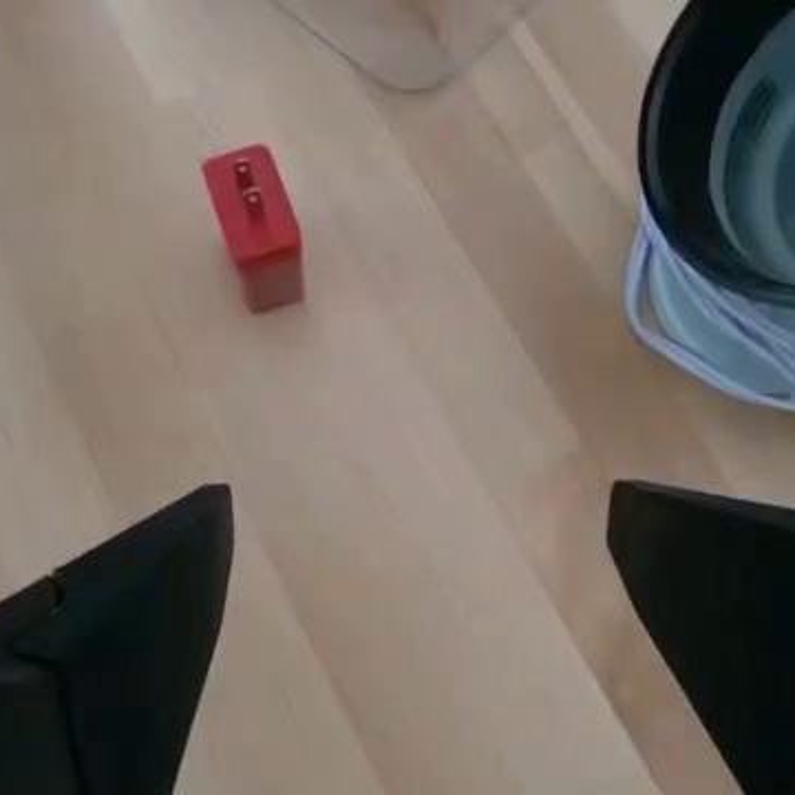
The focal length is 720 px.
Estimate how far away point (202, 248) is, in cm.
32.6
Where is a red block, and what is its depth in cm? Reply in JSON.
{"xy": [257, 217], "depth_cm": 27.2}
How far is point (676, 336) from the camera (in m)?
0.317
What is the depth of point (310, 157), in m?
0.342
